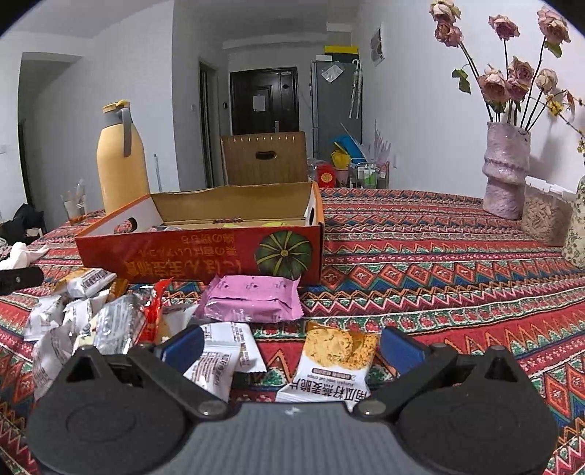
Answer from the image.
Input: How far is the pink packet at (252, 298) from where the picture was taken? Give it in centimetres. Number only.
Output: 24
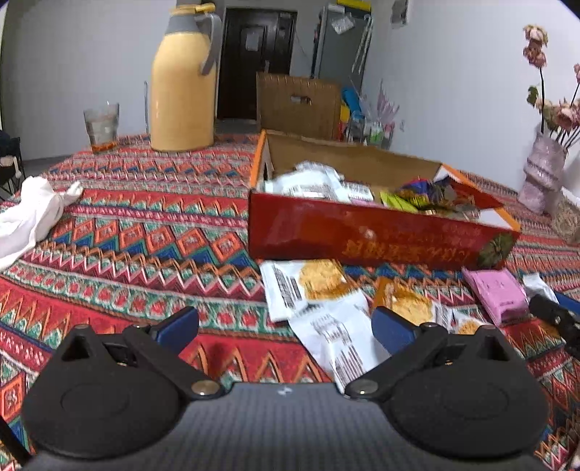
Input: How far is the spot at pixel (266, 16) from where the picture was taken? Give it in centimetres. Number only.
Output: 333
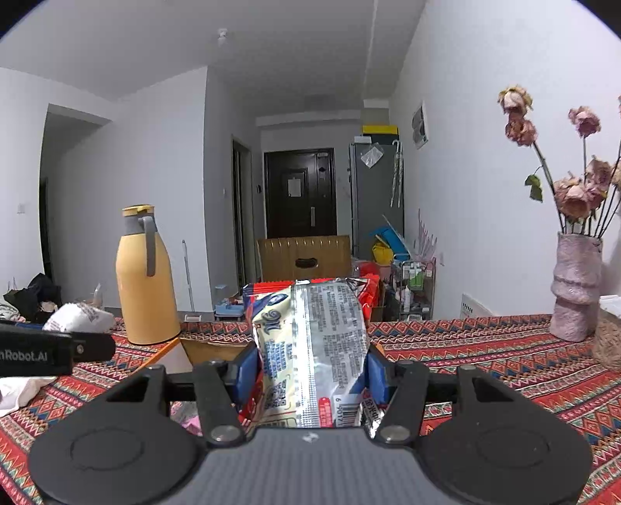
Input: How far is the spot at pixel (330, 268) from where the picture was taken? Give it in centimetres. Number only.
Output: 121
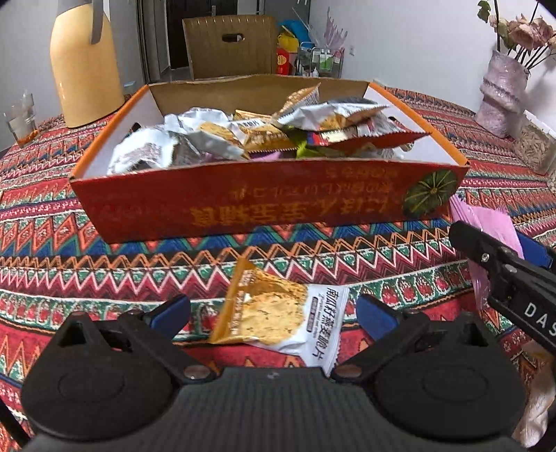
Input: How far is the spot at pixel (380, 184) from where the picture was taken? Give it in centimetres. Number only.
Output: 18
